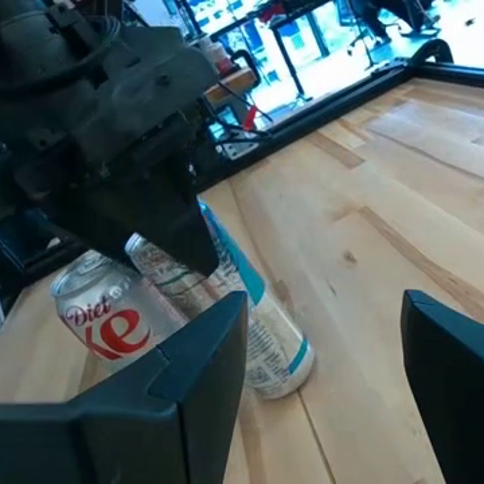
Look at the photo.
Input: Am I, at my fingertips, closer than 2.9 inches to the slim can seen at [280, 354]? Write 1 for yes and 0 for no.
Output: 0
